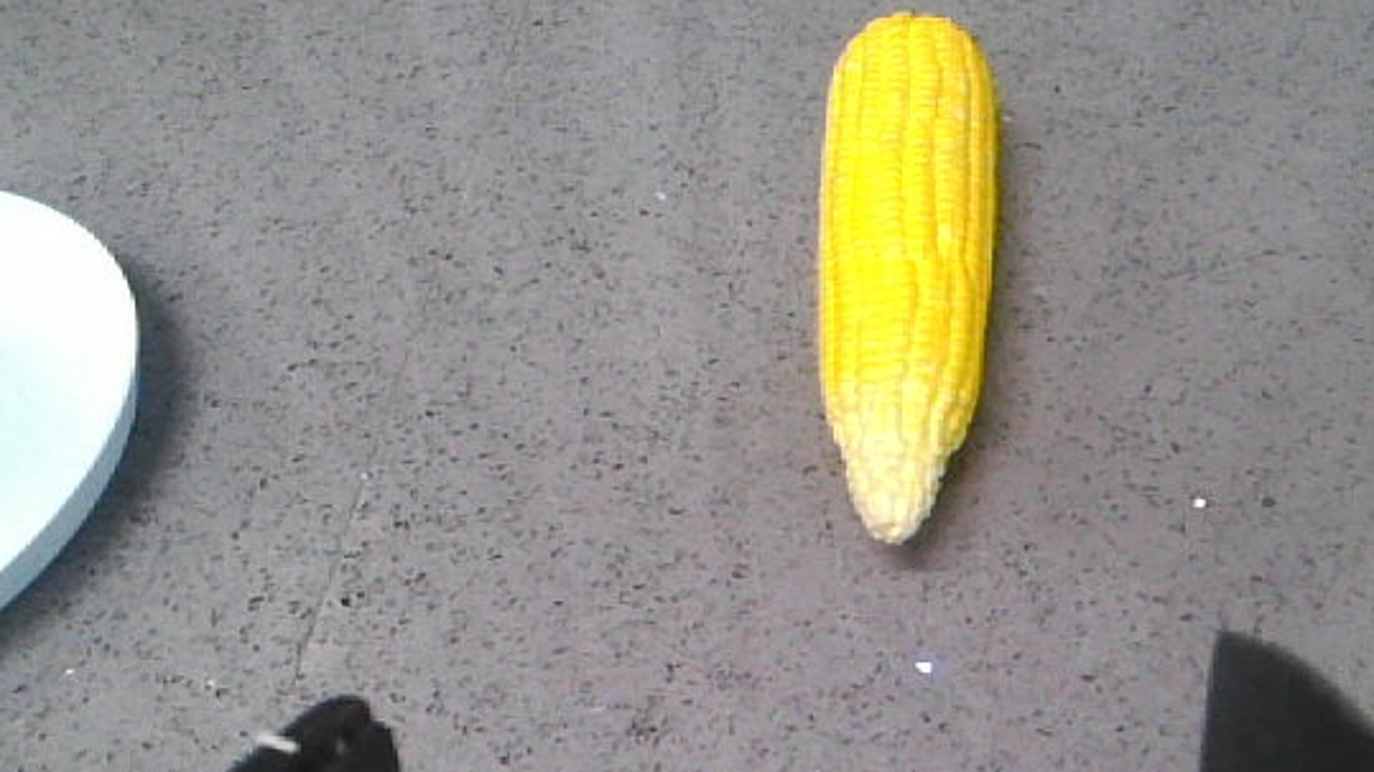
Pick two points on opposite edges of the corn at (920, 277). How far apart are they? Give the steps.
Physical span ≈ 4.5 cm
Edges: (822, 277), (990, 277)
Span in pixels = 990 - 822 = 168 px
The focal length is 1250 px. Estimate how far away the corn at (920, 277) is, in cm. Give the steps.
Depth = focal length · physical span / span in pixels = 1250 · 4.5 / 168 = 33.5 cm
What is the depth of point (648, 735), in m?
0.288
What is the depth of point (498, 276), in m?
0.382
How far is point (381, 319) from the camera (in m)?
0.372
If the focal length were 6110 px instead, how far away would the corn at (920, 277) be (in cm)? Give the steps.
Depth = focal length · physical span / span in pixels = 6110 · 4.5 / 168 = 163.7 cm
